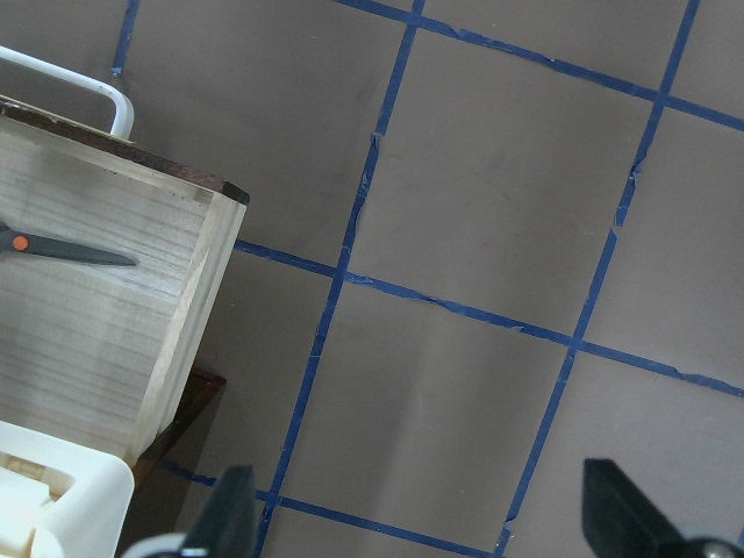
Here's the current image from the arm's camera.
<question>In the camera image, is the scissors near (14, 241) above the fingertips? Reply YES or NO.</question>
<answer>YES</answer>
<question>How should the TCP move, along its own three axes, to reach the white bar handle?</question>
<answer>177 mm left; 151 mm up; 209 mm forward</answer>
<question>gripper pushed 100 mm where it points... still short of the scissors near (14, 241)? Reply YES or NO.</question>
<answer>YES</answer>
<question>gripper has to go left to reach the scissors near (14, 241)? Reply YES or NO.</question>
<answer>YES</answer>
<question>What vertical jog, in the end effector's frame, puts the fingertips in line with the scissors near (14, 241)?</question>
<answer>65 mm up</answer>
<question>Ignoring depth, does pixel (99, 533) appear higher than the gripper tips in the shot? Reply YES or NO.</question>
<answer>NO</answer>
